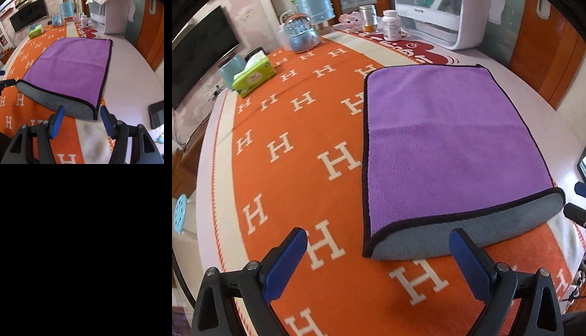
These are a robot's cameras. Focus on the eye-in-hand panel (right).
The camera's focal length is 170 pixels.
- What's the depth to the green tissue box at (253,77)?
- 357 mm.
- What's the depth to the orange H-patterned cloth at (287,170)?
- 226 mm.
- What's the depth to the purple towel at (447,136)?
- 218 mm.
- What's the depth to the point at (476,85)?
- 275 mm.
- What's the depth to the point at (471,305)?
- 122 mm.
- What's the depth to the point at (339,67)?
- 351 mm.
